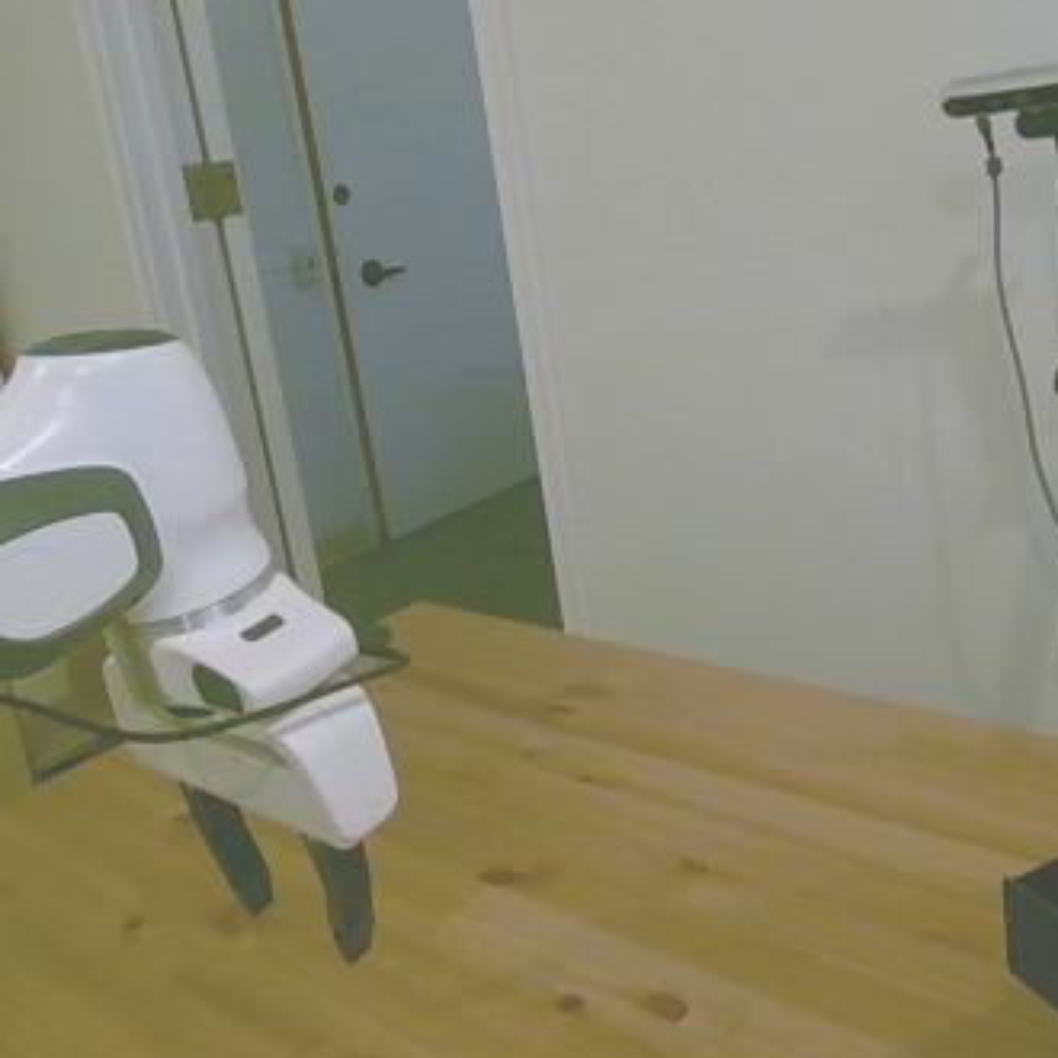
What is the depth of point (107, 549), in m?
0.539
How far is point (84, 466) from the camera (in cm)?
54.3
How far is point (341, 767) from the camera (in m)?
0.594
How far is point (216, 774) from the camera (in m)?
0.660
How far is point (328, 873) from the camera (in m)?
0.643
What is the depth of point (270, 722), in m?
0.584
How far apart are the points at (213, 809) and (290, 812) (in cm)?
10.1
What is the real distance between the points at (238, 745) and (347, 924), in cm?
11.6
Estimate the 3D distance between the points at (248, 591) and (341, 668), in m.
0.059
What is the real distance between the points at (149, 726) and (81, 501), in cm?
20.7
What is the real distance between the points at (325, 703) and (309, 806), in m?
0.055
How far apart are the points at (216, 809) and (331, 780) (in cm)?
15.2
